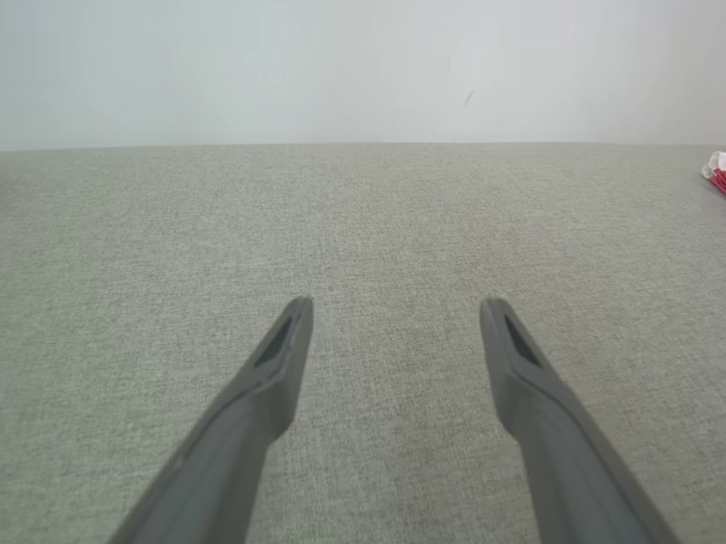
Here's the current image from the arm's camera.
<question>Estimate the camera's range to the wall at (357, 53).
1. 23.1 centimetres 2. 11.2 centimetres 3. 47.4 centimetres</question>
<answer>3.</answer>
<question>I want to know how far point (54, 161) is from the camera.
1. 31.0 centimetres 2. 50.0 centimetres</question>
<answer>1.</answer>
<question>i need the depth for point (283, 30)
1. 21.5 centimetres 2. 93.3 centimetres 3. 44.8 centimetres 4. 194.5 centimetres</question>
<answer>3.</answer>
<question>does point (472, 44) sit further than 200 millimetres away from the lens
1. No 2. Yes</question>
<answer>2.</answer>
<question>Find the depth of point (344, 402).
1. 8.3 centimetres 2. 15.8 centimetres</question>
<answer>2.</answer>
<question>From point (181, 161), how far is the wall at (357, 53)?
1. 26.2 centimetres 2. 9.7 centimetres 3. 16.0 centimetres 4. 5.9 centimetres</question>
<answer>1.</answer>
